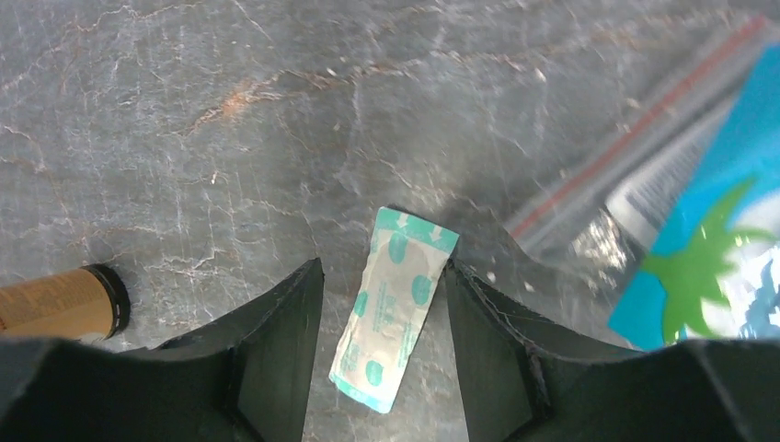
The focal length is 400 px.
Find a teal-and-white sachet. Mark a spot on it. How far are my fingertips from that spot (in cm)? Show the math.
Where the fingertips would meet: at (383, 267), depth ≈ 15.0 cm
Teal-and-white sachet: at (413, 246), depth ≈ 15.7 cm
Ahead = object depth - fingertip depth = 15.7 - 15.0 = 0.7 cm
Right of the fingertips ≈ 1.2 cm
Down from the fingertips ≈ -0.7 cm
Distance = √(ahead² + right² + down²) = √(0.7² + 1.2² + (-0.7)²) = 1.6 cm
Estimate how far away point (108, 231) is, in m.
0.226
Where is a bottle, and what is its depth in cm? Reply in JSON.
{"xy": [72, 304], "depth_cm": 20.3}
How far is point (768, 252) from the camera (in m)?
0.097
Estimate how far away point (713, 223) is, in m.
0.100
